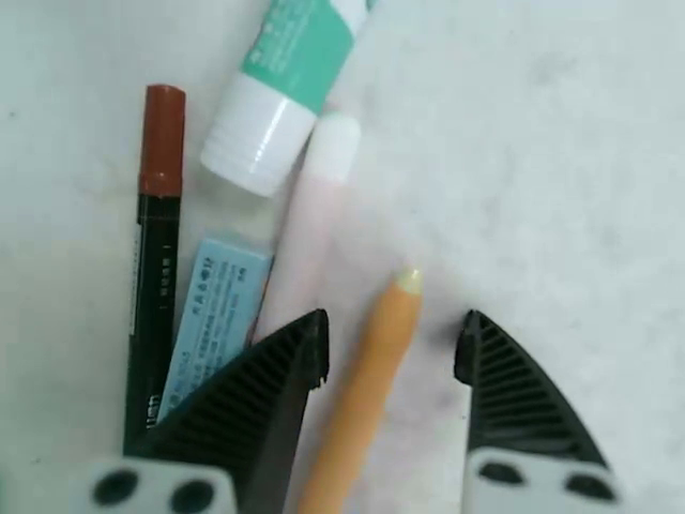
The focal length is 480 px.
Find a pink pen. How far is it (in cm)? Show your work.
Location: (306, 225)
Edges: (284, 224), (330, 236)
Span in pixels = √((330 - 284)² + (236 - 224)²) = 48 px
Actual span ≈ 1.3 cm
Depth = focal length × actual span / span in pixels = 480 × 1.3 / 48 = 13.0 cm
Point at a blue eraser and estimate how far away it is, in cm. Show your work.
Location: (213, 311)
Edges: (179, 327), (244, 343)
Span in pixels = √((244 - 179)² + (343 - 327)²) = 67 px
Actual span ≈ 1.9 cm
Depth = focal length × actual span / span in pixels = 480 × 1.9 / 67 = 13.6 cm
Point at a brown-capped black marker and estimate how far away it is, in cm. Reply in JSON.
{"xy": [150, 268], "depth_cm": 13.5}
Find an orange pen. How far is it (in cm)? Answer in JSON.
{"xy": [369, 374], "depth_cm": 13.9}
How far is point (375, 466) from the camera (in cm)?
15.2
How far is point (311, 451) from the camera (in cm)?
15.5
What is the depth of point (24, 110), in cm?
13.8
